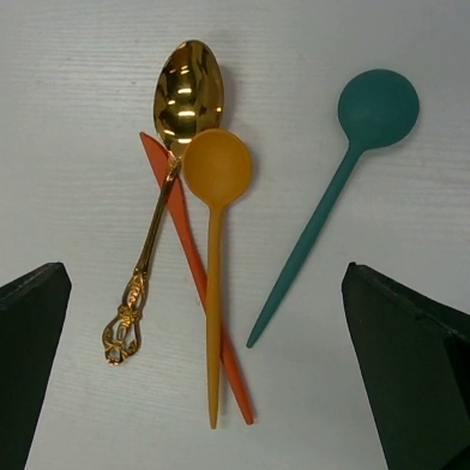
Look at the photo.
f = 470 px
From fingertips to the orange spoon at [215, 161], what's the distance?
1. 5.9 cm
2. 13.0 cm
2

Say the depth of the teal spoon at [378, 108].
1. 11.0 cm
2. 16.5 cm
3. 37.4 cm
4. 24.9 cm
4

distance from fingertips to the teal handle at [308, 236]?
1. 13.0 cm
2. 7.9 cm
1

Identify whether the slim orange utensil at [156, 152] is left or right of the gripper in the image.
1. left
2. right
1

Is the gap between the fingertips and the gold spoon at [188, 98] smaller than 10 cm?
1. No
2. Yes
1

